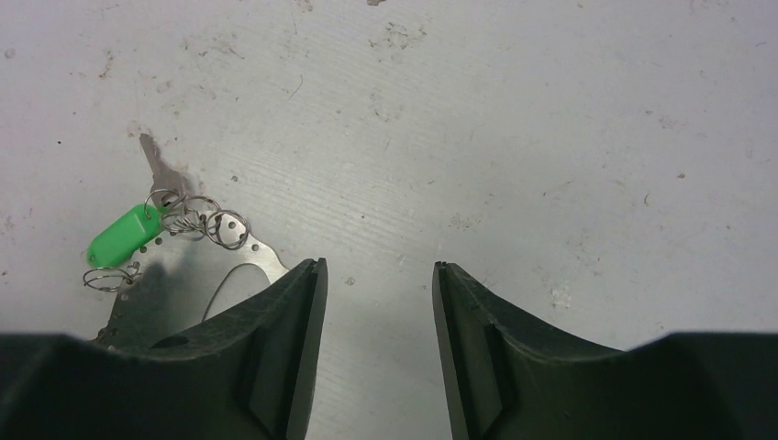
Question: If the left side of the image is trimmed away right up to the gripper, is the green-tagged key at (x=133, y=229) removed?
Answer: yes

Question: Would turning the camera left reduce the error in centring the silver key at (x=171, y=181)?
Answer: yes

